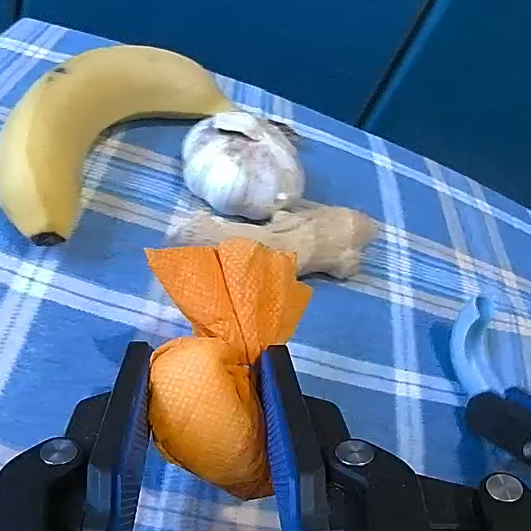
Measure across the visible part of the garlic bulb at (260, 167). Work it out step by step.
Physical size ≈ 5.3 cm
Edge pixels: (182, 155), (303, 174)
Apparent size = sqrt((303 - 182)^2 + (174 - 155)^2) = 122 px
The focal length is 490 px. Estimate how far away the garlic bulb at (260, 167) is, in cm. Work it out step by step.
Depth = focal length * physical size / apparent size = 490 * 5.3 / 122 = 21.3 cm
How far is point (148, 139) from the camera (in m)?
0.240
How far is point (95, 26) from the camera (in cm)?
41.6
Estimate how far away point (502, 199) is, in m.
0.325
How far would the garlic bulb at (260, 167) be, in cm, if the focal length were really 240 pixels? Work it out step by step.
Depth = focal length * physical size / apparent size = 240 * 5.3 / 122 = 10.4 cm
